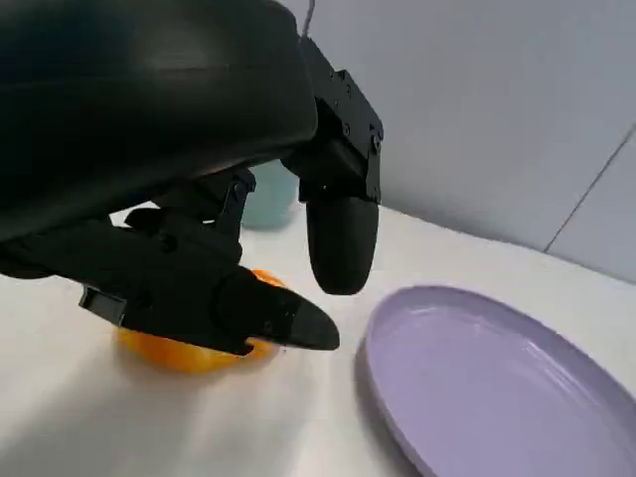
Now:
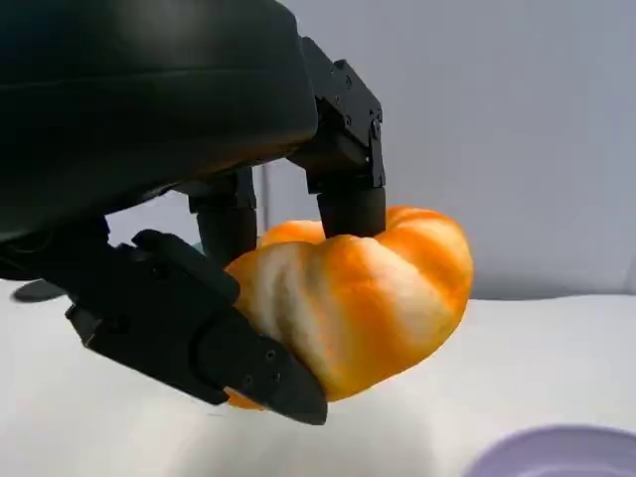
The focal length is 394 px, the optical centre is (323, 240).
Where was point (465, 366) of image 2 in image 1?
[406, 247]
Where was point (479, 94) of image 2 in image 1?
[484, 48]
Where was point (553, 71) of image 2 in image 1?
[546, 46]
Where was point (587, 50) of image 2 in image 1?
[577, 37]
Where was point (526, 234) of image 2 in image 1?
[481, 175]
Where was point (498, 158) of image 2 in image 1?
[480, 107]
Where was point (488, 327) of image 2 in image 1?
[430, 232]
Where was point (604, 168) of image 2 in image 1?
[555, 139]
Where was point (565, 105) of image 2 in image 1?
[545, 79]
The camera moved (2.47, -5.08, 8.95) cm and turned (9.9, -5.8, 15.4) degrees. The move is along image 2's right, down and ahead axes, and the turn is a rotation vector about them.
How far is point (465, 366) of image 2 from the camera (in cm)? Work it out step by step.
Match in image 1: (406, 247)
Lens distortion: small
Corrected for the turn = (406, 247) rotated by (-9.9, 5.8, -15.4) degrees = (458, 287)
Parallax in y = 287 - 366 = -79 px
Pixels from centre = 287 - 240 = 47 px
Depth = (focal length * move down - pixels from centre * move ahead) / parallax = (394 * (-5.08) - 47 * 8.95) / (-79) = (-2001.52 - 420.65) / (-79) = -2422.17 / (-79) = 30.7 cm
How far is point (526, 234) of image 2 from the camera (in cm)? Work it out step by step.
Match in image 1: (481, 175)
Lens distortion: small
Corrected for the turn = (481, 175) rotated by (-9.9, 5.8, -15.4) degrees = (510, 196)
Parallax in y = 196 - 234 = -38 px
Pixels from centre = 196 - 240 = -44 px
Depth = (focal length * move down - pixels from centre * move ahead) / parallax = (394 * (-5.08) - (-44) * 8.95) / (-38) = (-2001.52 - (-393.8)) / (-38) = -1607.72 / (-38) = 42.3 cm
